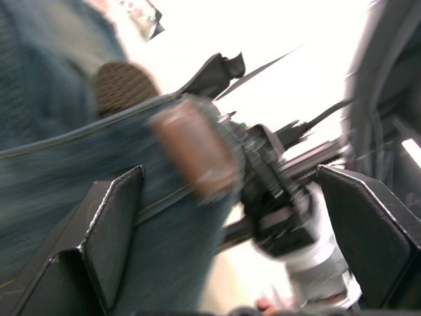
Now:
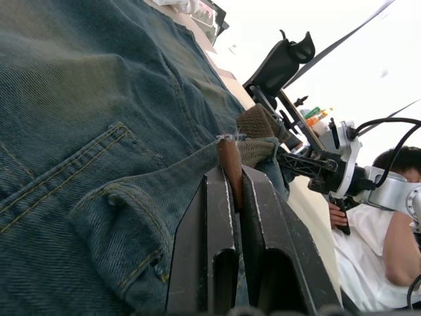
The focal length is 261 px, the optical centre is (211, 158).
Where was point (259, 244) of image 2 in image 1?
on the gripper
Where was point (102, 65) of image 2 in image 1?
out of view
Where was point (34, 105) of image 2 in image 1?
out of view
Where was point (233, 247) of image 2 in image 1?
on the gripper
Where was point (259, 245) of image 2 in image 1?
on the gripper
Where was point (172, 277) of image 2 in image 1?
on the gripper
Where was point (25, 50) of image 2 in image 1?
out of view
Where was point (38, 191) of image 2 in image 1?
out of view
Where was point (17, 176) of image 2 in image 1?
out of view
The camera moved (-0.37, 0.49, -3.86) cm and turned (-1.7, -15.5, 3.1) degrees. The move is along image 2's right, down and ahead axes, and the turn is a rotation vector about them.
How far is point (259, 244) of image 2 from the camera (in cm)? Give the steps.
Same point in image 1: it moves with the camera, so can't triangulate
Depth by eye: about 6.2 cm
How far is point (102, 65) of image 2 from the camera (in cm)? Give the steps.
Same point in image 1: out of view, so can't triangulate
Depth by eye: about 21.0 cm
